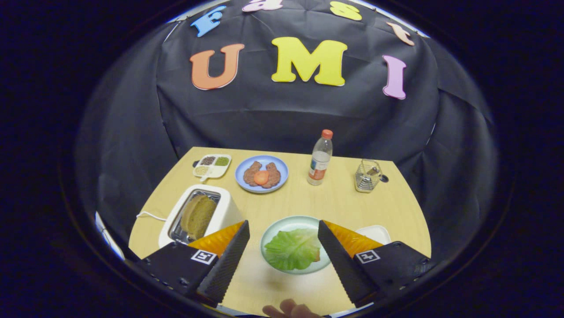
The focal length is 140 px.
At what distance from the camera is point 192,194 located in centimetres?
26.3

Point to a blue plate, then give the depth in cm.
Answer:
(282, 165), 57.7 cm

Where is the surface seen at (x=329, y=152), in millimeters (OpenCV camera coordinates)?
(136, -32, 431)

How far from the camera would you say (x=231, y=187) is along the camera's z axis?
0.49 m

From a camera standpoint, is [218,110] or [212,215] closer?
[212,215]

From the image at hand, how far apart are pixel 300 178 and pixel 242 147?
0.44 meters

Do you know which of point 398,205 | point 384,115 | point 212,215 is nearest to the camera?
point 212,215

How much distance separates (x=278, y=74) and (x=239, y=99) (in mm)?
241

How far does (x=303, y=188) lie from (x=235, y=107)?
564 mm

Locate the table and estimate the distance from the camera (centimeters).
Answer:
(335, 203), 44.8 centimeters

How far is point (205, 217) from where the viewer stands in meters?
0.20

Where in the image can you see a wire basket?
(368,175)

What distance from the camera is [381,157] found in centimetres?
80.1

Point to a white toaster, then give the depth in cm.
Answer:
[227, 211], 23.8 cm

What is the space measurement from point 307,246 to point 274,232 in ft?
0.33

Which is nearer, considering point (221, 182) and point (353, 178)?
point (221, 182)

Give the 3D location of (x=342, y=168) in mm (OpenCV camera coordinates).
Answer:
(256, 34, 617)

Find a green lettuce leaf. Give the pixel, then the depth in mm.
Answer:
(293, 250), 282 mm

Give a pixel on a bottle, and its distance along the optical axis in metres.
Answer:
(319,159), 0.444 metres

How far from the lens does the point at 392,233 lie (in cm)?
30.3

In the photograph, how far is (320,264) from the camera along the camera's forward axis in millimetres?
254

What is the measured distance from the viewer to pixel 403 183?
1.668 ft

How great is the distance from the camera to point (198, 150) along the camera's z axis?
0.69 meters
